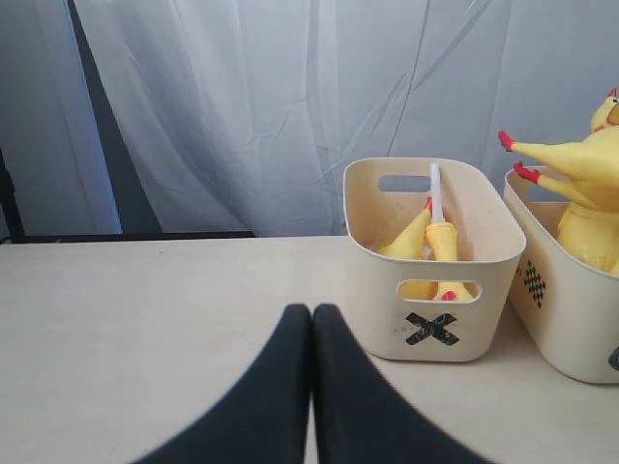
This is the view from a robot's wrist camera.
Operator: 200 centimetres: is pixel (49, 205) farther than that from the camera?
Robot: nope
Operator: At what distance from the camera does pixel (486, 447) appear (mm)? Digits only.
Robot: 435
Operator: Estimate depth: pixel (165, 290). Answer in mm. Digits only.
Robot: 626
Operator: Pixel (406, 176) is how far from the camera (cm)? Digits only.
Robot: 68.7
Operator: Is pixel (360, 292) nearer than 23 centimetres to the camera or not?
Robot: nope
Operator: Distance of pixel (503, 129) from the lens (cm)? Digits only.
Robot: 79.9
